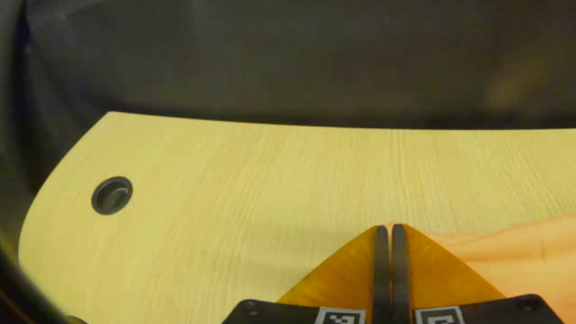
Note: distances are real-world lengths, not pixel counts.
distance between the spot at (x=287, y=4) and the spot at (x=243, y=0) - 48 mm.
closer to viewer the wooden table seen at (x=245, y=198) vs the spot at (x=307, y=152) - The wooden table seen at (x=245, y=198).
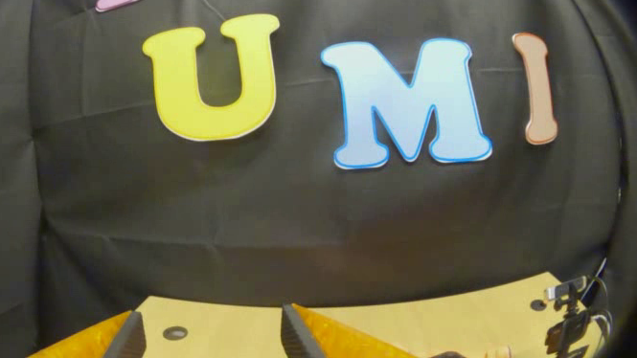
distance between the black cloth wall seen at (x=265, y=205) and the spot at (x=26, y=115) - 922 mm.
